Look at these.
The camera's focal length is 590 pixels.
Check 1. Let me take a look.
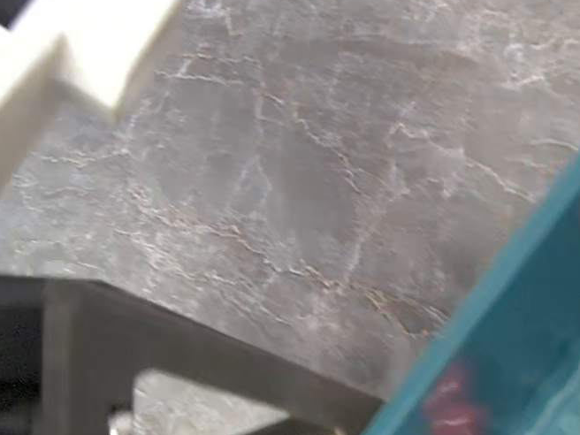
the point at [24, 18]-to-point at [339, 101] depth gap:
11.9 cm.
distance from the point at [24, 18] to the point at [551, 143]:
14.2 cm.
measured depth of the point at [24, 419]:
10.9 cm.
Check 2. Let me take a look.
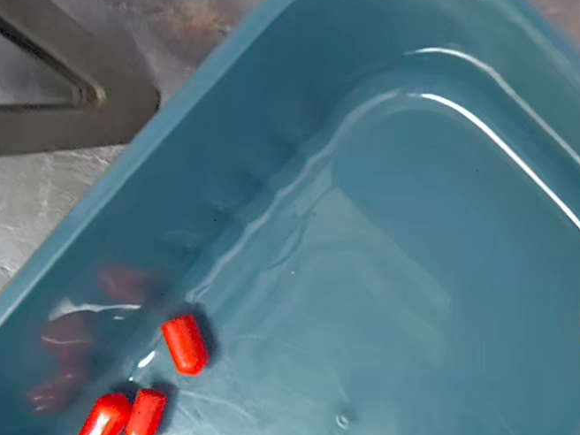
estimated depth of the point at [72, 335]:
20.2 cm.
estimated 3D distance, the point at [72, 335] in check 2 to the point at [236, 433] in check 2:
6.1 cm.
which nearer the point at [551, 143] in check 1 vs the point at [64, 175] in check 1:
The point at [551, 143] in check 1.
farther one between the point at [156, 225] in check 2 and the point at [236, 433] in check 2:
The point at [236, 433] in check 2.
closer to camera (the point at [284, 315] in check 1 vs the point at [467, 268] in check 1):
The point at [467, 268] in check 1.
